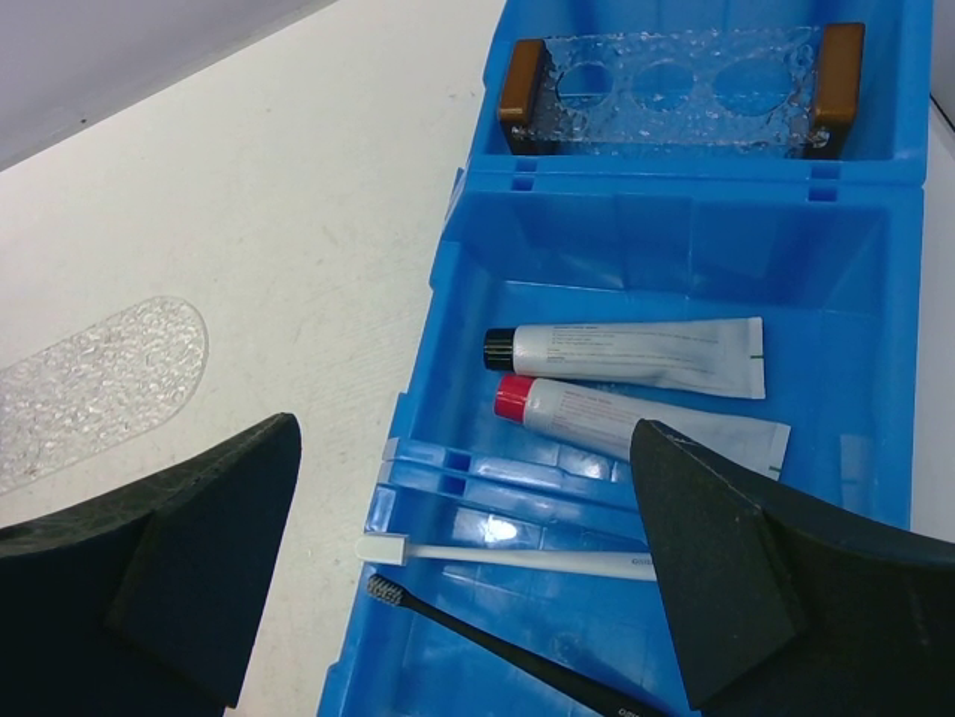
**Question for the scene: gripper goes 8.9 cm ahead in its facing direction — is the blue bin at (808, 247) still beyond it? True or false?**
True

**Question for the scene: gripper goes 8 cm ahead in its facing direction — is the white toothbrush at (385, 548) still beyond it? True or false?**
False

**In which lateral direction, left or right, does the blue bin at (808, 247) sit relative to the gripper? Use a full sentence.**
Relative to my fingers, the blue bin at (808, 247) is on my right.

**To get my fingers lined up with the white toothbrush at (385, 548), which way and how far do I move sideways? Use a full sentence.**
Measured sideways from the fingers, the position of the white toothbrush at (385, 548) is 4.3 cm left.

